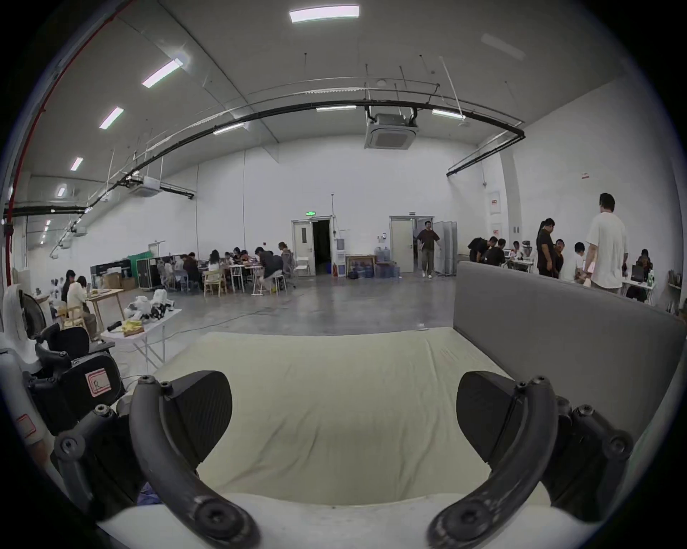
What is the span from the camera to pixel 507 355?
73.6cm

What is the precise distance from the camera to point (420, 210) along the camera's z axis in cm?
668.4

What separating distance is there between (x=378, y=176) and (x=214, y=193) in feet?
21.165

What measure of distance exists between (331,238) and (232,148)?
17.624ft

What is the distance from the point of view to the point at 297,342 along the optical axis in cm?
131.1

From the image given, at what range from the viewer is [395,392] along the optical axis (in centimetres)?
77.8

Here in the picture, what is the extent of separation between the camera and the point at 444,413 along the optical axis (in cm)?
60.3

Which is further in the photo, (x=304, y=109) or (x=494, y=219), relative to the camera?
(x=494, y=219)

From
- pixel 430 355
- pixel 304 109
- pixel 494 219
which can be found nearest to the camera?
pixel 430 355

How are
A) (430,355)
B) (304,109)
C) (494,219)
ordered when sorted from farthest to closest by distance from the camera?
(494,219), (304,109), (430,355)

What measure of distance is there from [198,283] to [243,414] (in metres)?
5.744

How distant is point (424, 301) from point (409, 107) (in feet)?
12.065

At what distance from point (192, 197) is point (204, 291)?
4732mm

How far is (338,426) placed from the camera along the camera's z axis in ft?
2.000

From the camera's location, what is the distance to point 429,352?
1075 mm

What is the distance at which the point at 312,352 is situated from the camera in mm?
1179

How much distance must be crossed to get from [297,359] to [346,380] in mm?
354

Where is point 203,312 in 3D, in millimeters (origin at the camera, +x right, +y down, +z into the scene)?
(-2791, 753, 3406)

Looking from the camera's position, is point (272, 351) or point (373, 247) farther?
point (373, 247)

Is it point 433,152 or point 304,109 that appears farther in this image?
point 433,152

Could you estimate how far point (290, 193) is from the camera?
22.112 feet

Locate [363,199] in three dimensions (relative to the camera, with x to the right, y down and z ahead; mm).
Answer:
(702, -2611, 6716)

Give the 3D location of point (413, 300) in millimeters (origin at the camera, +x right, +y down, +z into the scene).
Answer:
(1392, 512, 3850)
